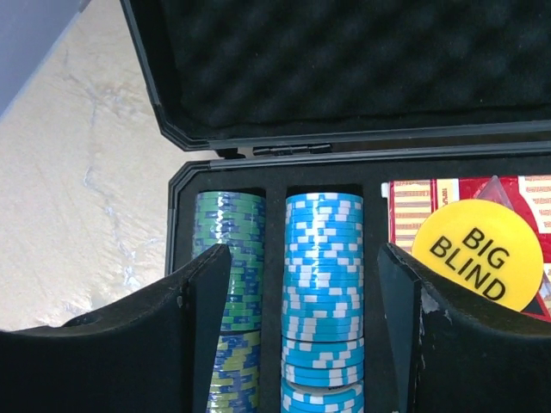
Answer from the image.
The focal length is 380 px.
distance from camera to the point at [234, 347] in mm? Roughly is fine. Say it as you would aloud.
One hundred seventy-nine millimetres
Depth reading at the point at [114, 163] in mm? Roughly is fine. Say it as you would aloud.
Two hundred ninety-seven millimetres
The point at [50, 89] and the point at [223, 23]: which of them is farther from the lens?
The point at [50, 89]
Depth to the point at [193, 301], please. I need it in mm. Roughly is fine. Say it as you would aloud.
One hundred three millimetres
